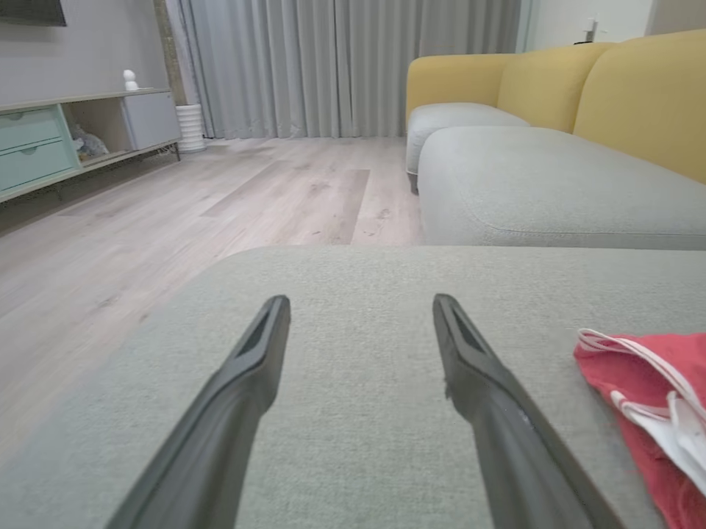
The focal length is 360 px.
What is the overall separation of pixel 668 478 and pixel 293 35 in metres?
3.837

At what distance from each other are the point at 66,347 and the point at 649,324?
1095 mm

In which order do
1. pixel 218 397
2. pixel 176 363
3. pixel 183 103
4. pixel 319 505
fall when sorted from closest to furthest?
pixel 218 397, pixel 319 505, pixel 176 363, pixel 183 103

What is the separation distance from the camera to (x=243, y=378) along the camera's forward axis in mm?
73

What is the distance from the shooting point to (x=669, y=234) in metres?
0.532

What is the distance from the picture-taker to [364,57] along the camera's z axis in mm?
3298

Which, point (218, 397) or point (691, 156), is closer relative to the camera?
point (218, 397)

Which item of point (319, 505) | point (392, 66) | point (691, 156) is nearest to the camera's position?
point (319, 505)

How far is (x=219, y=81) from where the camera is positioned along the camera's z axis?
11.383 ft

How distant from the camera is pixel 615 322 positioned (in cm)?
26.5

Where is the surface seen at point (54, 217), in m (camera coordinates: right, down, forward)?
(-1.420, -0.227, 1.705)

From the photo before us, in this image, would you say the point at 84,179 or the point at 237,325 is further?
the point at 84,179

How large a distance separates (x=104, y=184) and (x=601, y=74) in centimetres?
260.4

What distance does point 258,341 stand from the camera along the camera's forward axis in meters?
0.085

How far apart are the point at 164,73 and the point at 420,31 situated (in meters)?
2.177

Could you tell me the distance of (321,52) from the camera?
3.303 meters

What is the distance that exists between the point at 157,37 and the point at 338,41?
58.36 inches

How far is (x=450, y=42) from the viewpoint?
10.468 feet

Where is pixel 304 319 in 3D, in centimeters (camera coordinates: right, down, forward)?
(-4.0, 4.6, 29.9)

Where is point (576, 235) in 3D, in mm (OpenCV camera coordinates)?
(346, -45, 546)

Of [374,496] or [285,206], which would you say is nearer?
[374,496]

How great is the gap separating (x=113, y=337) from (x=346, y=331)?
2.735 ft

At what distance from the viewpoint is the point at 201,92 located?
3.524 m
